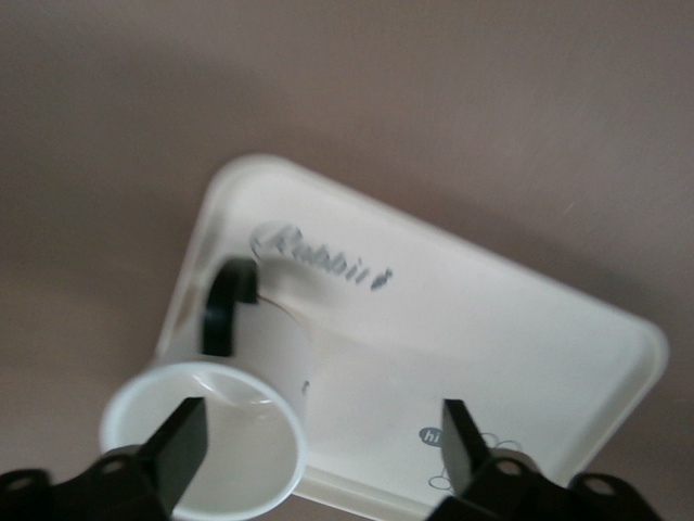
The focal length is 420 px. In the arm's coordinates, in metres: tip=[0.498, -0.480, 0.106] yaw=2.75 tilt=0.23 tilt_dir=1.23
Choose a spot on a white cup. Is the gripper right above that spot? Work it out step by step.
White cup: at (270, 347)
Where the gripper would land: (331, 311)
Gap right in the image ~ -0.029 m
Gap up in the image ~ 0.003 m
Image right, in the arm's axes = (cos(yaw), sin(yaw)) = (cos(2.75), sin(2.75)) = (-0.924, 0.382)
Image up, in the arm's axes = (-sin(yaw), cos(yaw)) = (-0.382, -0.924)
Move = gap right * image right + gap up * image up = -0.029 * (-0.924, 0.382) + 0.003 * (-0.382, -0.924) = (0.026, -0.014) m
Target = tip + move = (0.498, -0.480) + (0.026, -0.014) = (0.524, -0.494) m
Length of the move = sqrt(0.026**2 + (-0.014)**2) = 0.030 m
Lined up (within 0.02 m)? 0.030 >= 0.02, so no
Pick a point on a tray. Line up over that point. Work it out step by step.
Tray: at (488, 326)
Where the gripper would land: (331, 311)
Gap right in the image ~ 0.101 m
Gap up in the image ~ -0.014 m
Image right, in the arm's axes = (cos(yaw), sin(yaw)) = (cos(2.75), sin(2.75)) = (-0.924, 0.382)
Image up, in the arm's axes = (-sin(yaw), cos(yaw)) = (-0.382, -0.924)
Move = gap right * image right + gap up * image up = 0.101 * (-0.924, 0.382) + (-0.014) * (-0.382, -0.924) = (-0.088, 0.052) m
Target = tip + move = (0.498, -0.480) + (-0.088, 0.052) = (0.410, -0.428) m
Length of the move = sqrt((-0.088)**2 + 0.052**2) = 0.102 m
Lined up already (within 0.02 m)? 0.102 >= 0.02, so no
